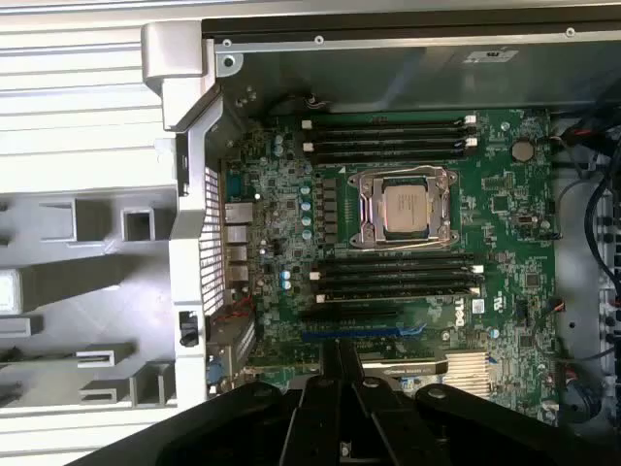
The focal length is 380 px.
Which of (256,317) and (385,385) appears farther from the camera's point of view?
(256,317)

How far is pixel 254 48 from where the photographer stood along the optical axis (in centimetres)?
20.7

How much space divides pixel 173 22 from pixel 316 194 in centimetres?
18.7

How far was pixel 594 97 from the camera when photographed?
0.334 m

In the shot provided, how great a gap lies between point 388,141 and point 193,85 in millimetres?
200

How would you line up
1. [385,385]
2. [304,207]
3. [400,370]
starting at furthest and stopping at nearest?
[304,207]
[400,370]
[385,385]

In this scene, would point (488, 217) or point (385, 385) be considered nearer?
point (385, 385)

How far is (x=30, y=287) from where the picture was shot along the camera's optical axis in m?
0.243

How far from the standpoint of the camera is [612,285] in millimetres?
349

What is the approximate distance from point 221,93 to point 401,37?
106 millimetres

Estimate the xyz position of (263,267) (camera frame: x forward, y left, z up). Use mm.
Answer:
(356, 43, -28)

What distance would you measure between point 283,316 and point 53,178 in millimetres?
268

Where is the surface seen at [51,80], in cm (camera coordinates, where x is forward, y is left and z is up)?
(37.9, 25.9, 15.8)

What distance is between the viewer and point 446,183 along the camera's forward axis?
0.352 meters

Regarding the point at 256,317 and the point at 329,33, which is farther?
the point at 256,317

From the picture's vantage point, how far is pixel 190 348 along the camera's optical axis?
8.22 inches

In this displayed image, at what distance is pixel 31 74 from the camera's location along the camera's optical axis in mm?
379

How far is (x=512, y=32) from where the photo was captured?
0.669ft

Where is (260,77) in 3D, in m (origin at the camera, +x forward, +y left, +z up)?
(0.256, 0.033, 0.108)

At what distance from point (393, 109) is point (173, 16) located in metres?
0.237

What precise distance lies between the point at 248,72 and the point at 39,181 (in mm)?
273

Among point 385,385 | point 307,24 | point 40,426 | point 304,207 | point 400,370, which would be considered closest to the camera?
point 385,385

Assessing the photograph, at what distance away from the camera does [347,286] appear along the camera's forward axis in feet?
1.164
